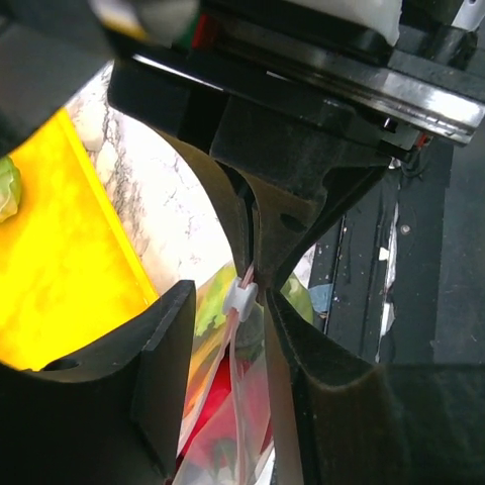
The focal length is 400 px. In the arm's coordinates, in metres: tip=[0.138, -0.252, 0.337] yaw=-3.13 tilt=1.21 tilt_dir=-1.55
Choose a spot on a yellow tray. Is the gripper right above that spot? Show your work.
Yellow tray: pixel (43, 282)
Where the gripper would land: (227, 300)
Gap right in the image ≈ -0.239 m
Gap up in the image ≈ 0.084 m
Image right, in the arm's axes = (cos(yaw), sin(yaw)) = (cos(-3.13), sin(-3.13)) = (-1.000, -0.012)
Image up, in the arm's axes = (-sin(yaw), cos(yaw)) = (0.012, -1.000)
Move = gap right × image right + gap up × image up = -0.239 × (-1.000, -0.012) + 0.084 × (0.012, -1.000) = (0.240, -0.081) m
New position = tip + move = (0.138, -0.252) + (0.240, -0.081) = (0.378, -0.333) m
Length of the move = √(0.240² + (-0.081)²) = 0.253 m
Lined up (within 0.02 m)? 0.253 ≥ 0.02, so no
